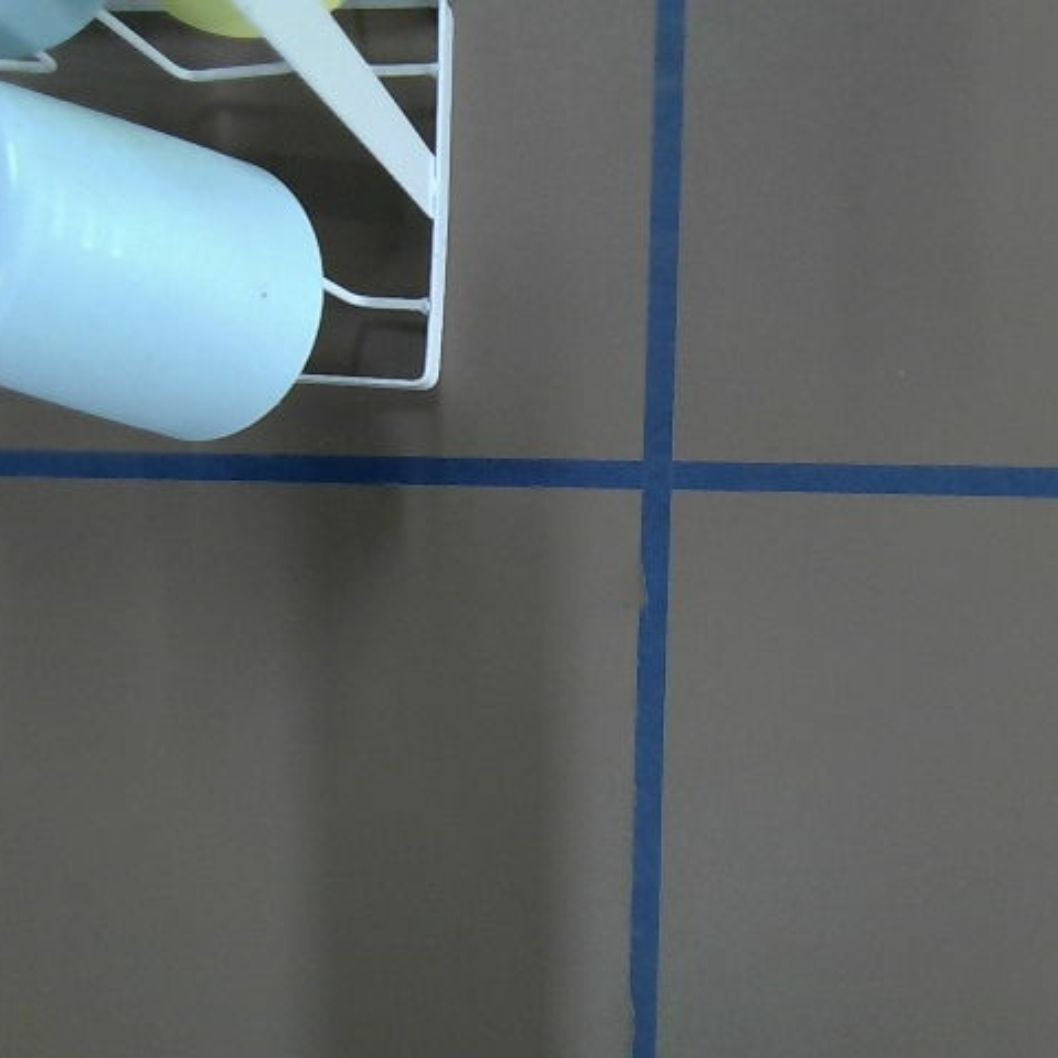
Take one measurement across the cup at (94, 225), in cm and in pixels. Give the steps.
Actual size: about 6.2 cm
Opposite edges: (40, 398), (127, 125)
Size in pixels = sqrt((127 - 40)^2 + (398 - 125)^2) = 287 px
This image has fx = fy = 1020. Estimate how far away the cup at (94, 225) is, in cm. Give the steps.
Depth = focal length * actual size / size in pixels = 1020 * 6.2 / 287 = 22.0 cm
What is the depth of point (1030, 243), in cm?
33.1
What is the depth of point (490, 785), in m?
0.353
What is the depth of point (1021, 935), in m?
0.338
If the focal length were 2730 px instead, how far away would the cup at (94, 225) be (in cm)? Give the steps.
Depth = focal length * actual size / size in pixels = 2730 * 6.2 / 287 = 59.0 cm
